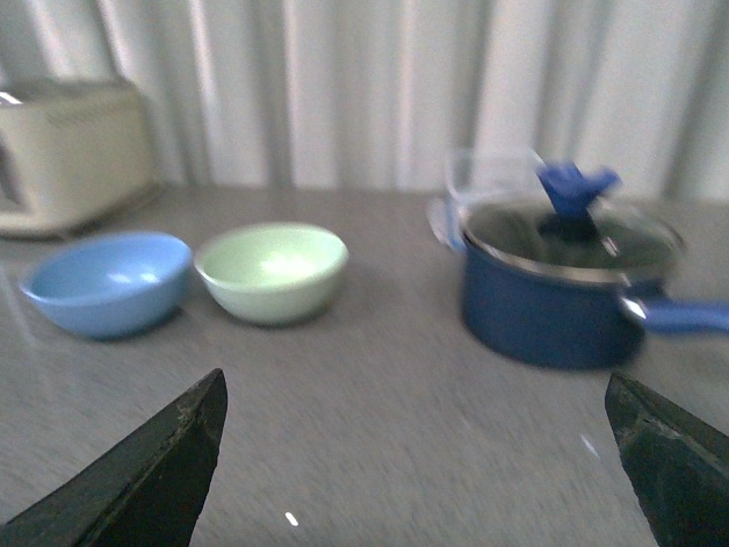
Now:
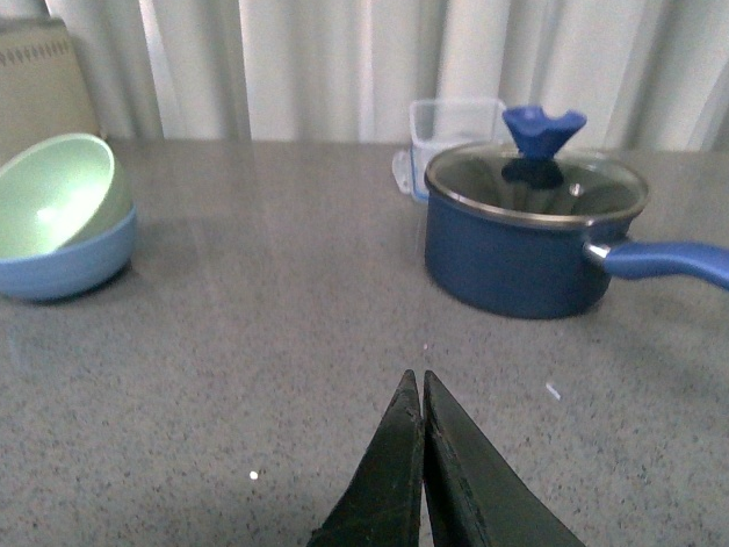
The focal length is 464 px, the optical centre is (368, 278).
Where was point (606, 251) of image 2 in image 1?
[641, 306]
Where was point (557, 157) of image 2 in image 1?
[592, 212]
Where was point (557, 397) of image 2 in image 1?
[593, 453]
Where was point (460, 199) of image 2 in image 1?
[496, 253]
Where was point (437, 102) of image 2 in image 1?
[472, 155]
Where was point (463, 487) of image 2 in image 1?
on the gripper
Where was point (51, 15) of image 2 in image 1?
[122, 78]
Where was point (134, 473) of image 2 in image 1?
hidden
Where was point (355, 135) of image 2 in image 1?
[393, 182]
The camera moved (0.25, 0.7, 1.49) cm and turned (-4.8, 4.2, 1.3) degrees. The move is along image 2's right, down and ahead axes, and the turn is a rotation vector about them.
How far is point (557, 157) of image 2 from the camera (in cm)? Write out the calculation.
Same point in image 1: (592, 212)
Lens distortion: small
Without the rotation = (592, 212) rotated by (4.8, -4.2, -1.3) degrees = (553, 170)
Parallax in y = 170 - 157 = 13 px
Pixels from centre = 170 - 278 = -108 px
Depth = (focal length × move down - pixels from centre × move ahead) / parallax = (464 × 0.7 - (-108) × 1.49) / 13 = (324.8 - (-160.92)) / 13 = 485.72 / 13 = 37.4 cm
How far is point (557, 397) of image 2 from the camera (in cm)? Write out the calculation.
Same point in image 1: (593, 453)
Lens distortion: small
Without the rotation = (593, 453) rotated by (4.8, -4.2, -1.3) degrees = (550, 401)
Parallax in x = 550 - 557 = -7 px, too small to triangulate
Depth ≈ 28.4 cm
